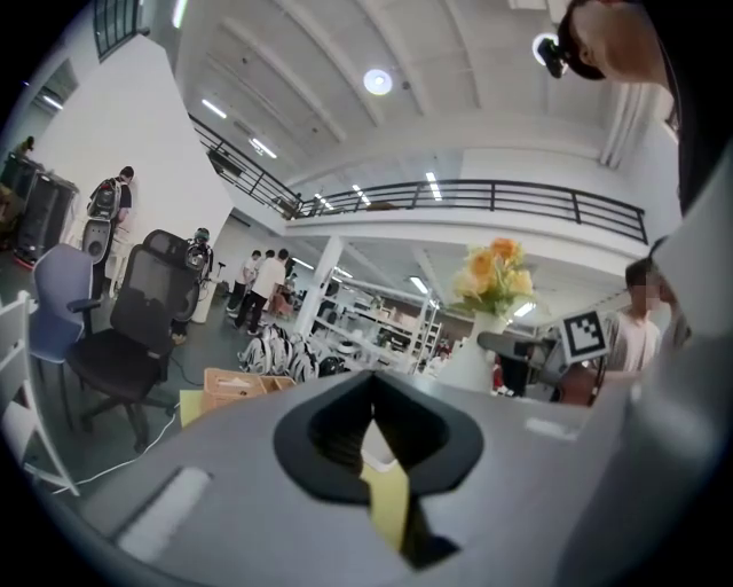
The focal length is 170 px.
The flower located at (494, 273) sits 23cm from the camera.
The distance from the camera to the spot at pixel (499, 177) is 234cm.
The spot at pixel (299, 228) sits 429cm from the camera.
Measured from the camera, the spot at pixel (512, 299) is 24cm away.
